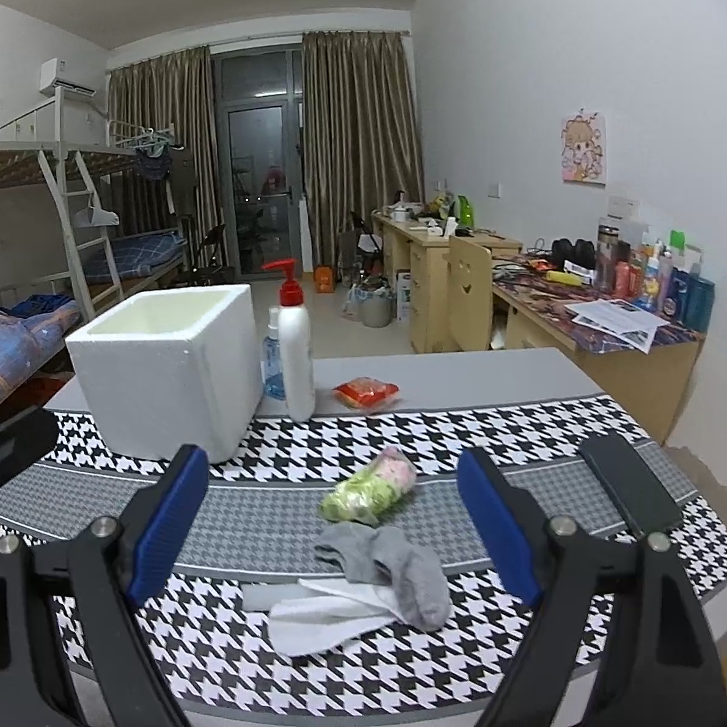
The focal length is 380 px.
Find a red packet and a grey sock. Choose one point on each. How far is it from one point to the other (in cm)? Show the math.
Red packet: at (366, 393), depth ≈ 48.3 cm
Grey sock: at (390, 562), depth ≈ 22.9 cm
Offset across the image ≈ 9.2 cm
Depth offset = 48.3 - 22.9 = 25.4 cm
Distance = √(offset across the image² + depth offset²) = √(9.2² + 25.4²) = 27.0 cm
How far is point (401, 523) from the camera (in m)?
0.314
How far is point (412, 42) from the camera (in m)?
2.910
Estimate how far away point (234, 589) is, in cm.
25.3
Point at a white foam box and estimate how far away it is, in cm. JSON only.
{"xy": [167, 373], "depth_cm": 33.7}
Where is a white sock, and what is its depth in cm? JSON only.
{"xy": [325, 611], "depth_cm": 21.7}
